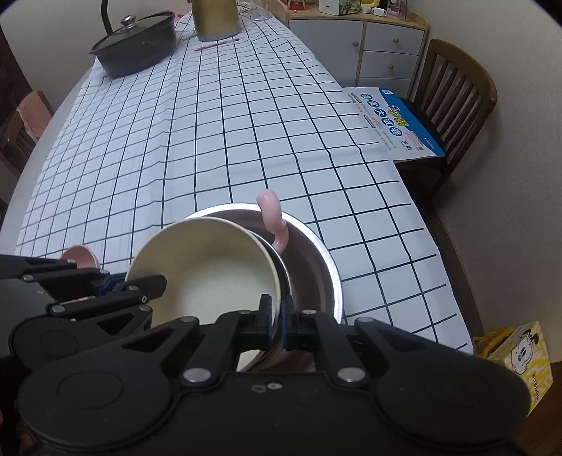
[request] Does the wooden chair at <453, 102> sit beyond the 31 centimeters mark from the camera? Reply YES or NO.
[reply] YES
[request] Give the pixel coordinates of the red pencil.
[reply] no red pencil visible
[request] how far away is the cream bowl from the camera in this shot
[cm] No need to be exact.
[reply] 19 centimeters
